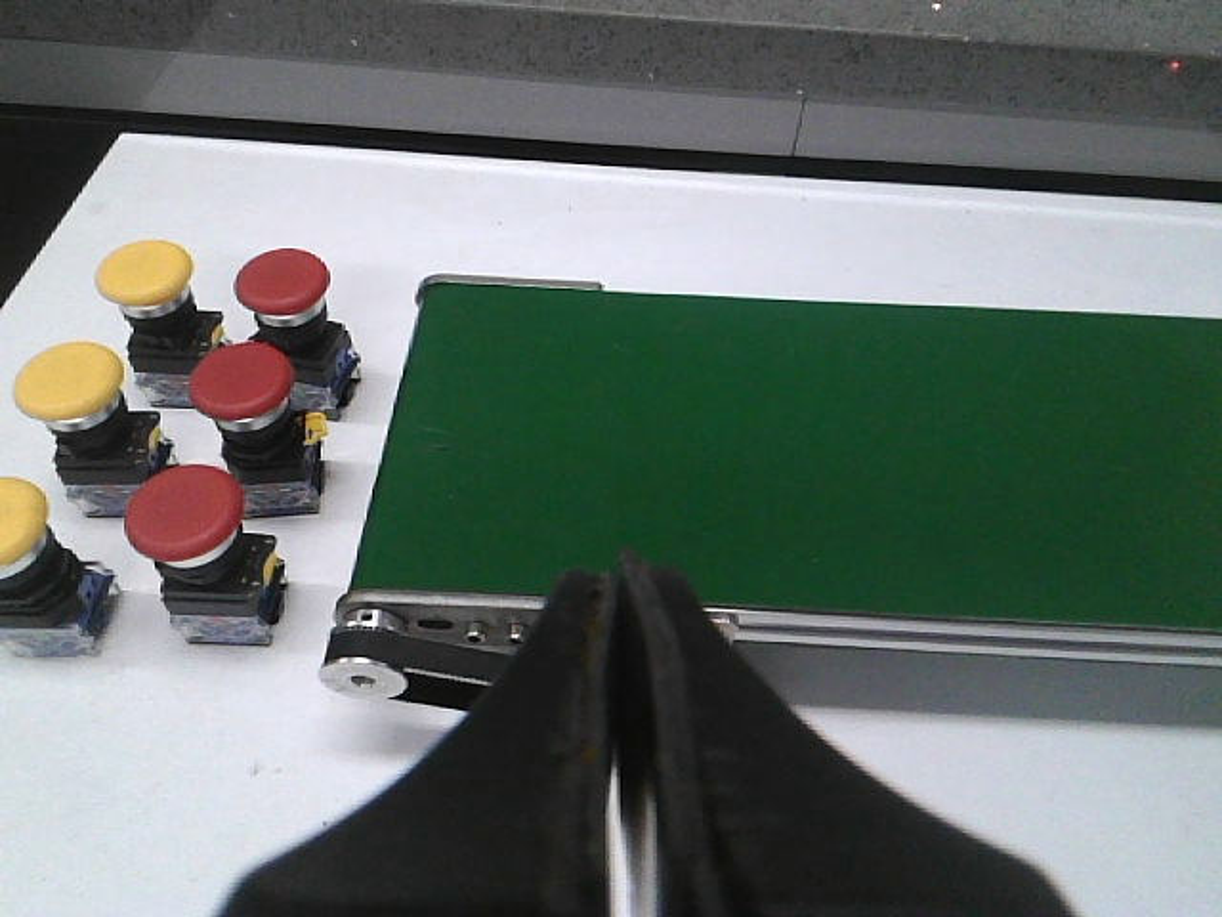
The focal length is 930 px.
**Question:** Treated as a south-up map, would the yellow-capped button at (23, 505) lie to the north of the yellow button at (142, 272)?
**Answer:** Yes

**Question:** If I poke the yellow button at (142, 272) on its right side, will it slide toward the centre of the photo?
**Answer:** No

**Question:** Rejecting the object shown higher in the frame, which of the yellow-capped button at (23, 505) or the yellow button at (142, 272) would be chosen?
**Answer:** The yellow-capped button

